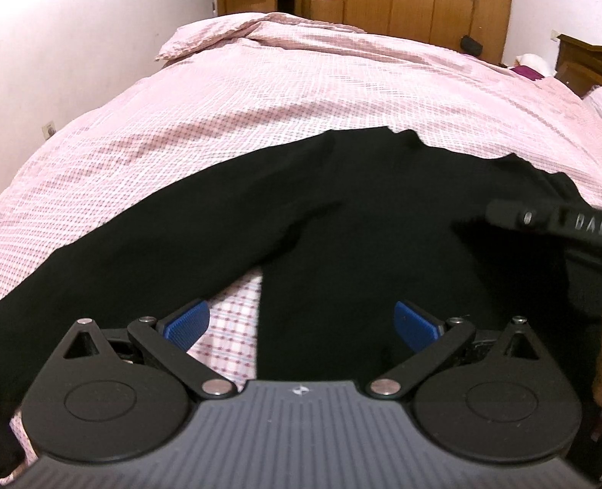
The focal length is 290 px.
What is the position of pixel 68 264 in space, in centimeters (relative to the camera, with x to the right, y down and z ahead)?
(-19.7, 1.8, 18.4)

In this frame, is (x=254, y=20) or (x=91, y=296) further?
(x=254, y=20)

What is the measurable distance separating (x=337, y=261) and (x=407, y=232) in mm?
68

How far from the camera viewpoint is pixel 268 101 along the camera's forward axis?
0.41 metres

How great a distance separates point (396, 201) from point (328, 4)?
2.79m

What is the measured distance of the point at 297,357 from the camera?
160 mm

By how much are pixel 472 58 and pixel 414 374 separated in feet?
4.52

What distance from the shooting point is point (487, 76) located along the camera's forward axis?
743 millimetres

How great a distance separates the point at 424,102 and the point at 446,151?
17.4 cm

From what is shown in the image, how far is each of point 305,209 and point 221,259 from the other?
8.0cm

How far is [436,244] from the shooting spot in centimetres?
21.5

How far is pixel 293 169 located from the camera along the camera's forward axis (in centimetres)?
27.1

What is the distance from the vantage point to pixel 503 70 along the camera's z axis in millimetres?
901

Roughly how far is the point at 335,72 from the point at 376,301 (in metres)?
0.56

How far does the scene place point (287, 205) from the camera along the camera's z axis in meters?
0.23

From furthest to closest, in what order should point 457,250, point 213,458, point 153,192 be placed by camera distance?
point 153,192, point 457,250, point 213,458

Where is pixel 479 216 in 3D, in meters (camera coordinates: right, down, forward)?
(0.172, -0.026, 0.237)

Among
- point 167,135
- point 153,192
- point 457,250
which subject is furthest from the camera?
point 167,135

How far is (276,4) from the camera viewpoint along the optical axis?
6.719 feet

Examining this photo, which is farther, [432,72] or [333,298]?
[432,72]

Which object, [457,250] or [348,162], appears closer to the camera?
[457,250]

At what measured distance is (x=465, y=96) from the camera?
533 millimetres

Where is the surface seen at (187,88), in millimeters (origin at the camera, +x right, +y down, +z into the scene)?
(-234, -319, 492)
